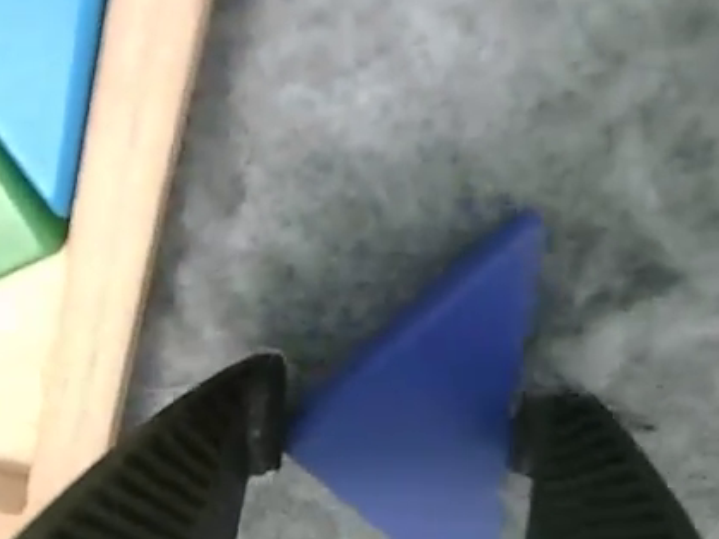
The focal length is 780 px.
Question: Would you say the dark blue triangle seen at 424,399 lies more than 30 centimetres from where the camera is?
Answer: No.

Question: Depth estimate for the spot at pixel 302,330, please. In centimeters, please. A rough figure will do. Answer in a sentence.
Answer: The spot at pixel 302,330 sits about 12 centimetres away.

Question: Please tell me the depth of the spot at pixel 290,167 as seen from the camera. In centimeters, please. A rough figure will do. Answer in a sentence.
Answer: It's 11 centimetres away.

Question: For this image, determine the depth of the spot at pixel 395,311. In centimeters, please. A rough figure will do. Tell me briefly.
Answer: Maybe 12 centimetres.

